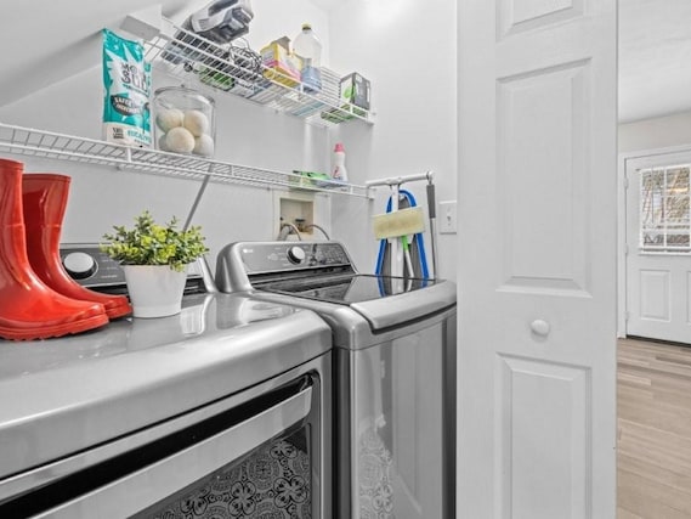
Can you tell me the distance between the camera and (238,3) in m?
1.15

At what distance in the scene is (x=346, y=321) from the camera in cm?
79

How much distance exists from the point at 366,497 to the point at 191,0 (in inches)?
63.7

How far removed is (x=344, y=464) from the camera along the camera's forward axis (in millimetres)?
763

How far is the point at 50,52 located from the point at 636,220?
538cm

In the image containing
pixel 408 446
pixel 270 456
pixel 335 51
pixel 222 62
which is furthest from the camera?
pixel 335 51

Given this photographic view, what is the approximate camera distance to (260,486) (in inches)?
26.3

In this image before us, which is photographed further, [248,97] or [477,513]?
[248,97]

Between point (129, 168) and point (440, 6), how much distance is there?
4.72 feet

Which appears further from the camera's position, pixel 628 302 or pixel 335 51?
pixel 628 302

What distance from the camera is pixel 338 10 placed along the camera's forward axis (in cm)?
200

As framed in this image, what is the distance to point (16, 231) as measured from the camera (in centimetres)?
63

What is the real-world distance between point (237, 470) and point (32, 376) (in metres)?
0.34

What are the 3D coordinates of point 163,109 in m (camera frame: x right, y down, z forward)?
(-0.54, -0.44, 1.11)

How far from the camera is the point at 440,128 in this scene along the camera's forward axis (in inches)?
65.1

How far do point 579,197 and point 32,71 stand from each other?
1388 mm

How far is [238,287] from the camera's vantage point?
3.80 ft

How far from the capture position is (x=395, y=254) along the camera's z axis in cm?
170

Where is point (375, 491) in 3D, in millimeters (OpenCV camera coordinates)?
(65, 499, 819)

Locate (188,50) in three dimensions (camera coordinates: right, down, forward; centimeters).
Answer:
(-49, -65, 118)

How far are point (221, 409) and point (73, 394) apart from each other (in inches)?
7.8

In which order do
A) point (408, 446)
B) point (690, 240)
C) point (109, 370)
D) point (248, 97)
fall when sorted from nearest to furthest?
point (109, 370) < point (408, 446) < point (248, 97) < point (690, 240)

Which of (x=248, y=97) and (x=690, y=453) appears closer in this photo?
(x=248, y=97)
